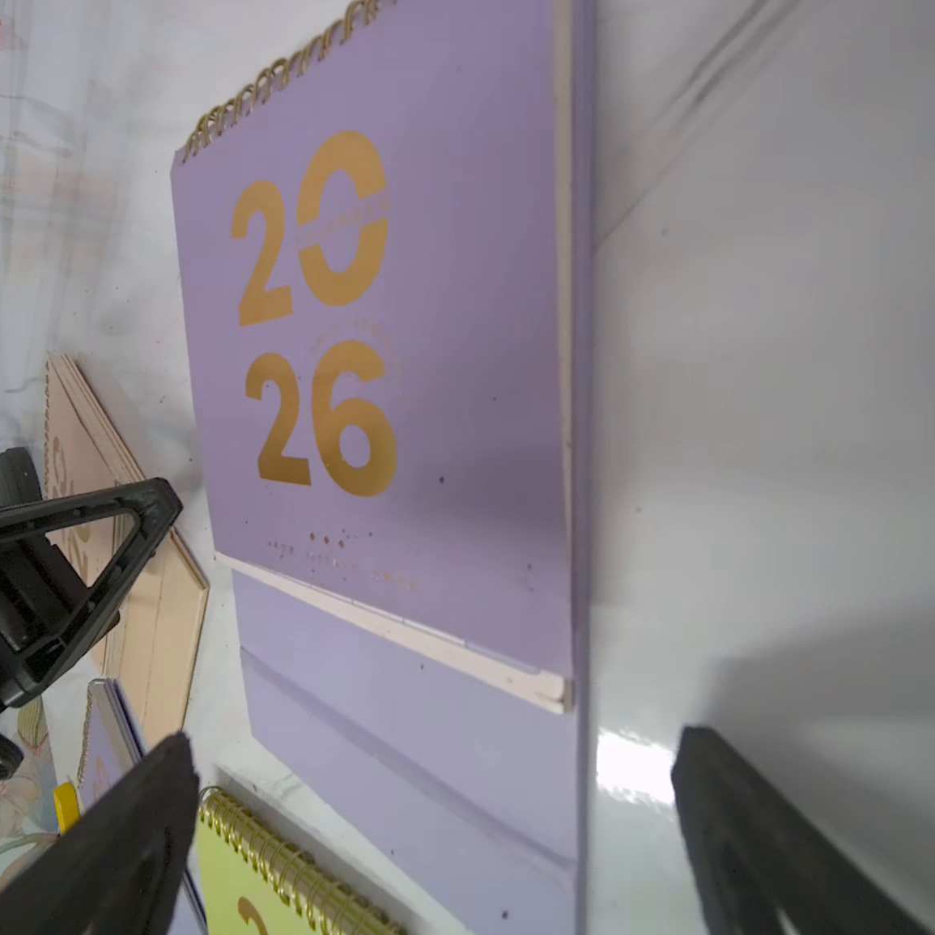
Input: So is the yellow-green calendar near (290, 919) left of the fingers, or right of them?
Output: Left.
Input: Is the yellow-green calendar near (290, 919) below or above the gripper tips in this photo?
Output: Below.
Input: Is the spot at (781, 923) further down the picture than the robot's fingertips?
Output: Yes.
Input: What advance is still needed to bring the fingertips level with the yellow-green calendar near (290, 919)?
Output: 4.6 centimetres.
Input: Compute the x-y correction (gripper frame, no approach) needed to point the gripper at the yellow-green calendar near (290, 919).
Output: Left by 5.3 centimetres and down by 14.0 centimetres.
